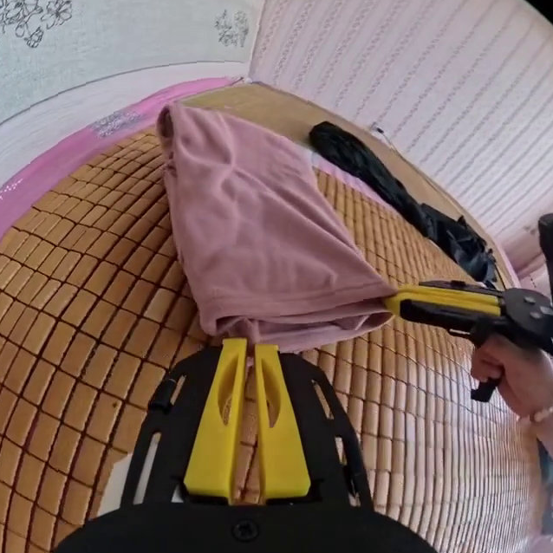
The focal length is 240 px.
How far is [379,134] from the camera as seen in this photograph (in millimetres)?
1438

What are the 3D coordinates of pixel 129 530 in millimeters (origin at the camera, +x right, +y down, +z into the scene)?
(-33, 54, 27)

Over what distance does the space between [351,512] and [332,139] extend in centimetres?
90.5

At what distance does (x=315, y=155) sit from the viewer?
2.164 feet

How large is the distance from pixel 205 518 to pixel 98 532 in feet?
0.091

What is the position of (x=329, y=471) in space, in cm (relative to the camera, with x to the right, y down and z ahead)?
(1.7, 5.4, 5.4)

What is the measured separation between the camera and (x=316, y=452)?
60 mm

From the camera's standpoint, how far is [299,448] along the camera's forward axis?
0.061m

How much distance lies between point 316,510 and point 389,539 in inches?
0.79

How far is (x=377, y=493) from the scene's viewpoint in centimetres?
17.6

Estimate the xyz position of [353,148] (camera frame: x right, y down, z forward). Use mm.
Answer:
(251, -429, 753)

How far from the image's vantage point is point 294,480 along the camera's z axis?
5.1cm

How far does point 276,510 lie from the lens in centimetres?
3.8

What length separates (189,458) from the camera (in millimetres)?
54

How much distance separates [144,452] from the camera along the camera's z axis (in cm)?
5.4
